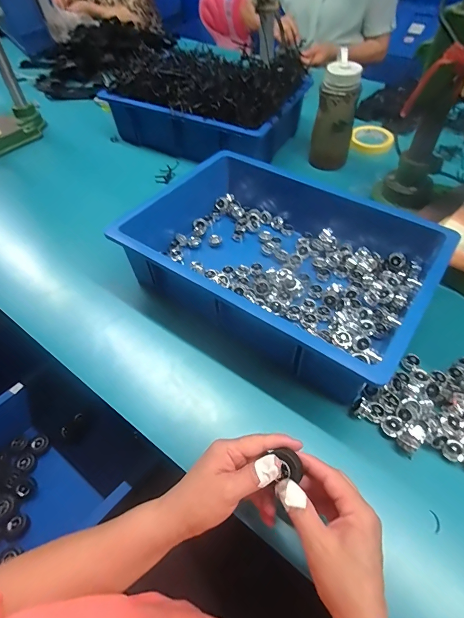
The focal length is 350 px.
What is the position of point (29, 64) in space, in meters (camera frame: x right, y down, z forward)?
(-0.763, -0.925, 1.321)

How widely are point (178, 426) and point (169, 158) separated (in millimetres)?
699

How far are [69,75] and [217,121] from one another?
0.80m

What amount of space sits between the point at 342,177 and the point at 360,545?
784 mm

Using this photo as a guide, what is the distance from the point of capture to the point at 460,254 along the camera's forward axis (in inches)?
23.03

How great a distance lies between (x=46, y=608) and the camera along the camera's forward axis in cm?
25.4

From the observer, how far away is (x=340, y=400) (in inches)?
18.44

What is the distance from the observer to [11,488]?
2.107 feet

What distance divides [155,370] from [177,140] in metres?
0.64

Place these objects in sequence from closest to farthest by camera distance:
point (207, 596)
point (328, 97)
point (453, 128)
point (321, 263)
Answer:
1. point (207, 596)
2. point (321, 263)
3. point (328, 97)
4. point (453, 128)

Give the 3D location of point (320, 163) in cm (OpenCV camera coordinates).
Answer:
(22.3, -36.9, 88.5)

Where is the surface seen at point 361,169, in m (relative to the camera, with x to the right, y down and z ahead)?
(0.315, -0.340, 0.852)

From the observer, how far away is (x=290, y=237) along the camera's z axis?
68.3 centimetres

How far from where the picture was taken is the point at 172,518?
1.032 feet

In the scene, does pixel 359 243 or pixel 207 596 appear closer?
pixel 207 596

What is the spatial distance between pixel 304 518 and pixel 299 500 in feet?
0.05

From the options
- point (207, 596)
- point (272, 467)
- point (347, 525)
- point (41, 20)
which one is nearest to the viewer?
point (347, 525)

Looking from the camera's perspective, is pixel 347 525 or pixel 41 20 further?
pixel 41 20

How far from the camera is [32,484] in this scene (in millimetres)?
650

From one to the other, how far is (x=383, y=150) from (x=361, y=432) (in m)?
0.72

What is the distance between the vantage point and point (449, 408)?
0.45m

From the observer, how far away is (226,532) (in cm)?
48.4

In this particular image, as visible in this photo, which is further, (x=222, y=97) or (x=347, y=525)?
(x=222, y=97)
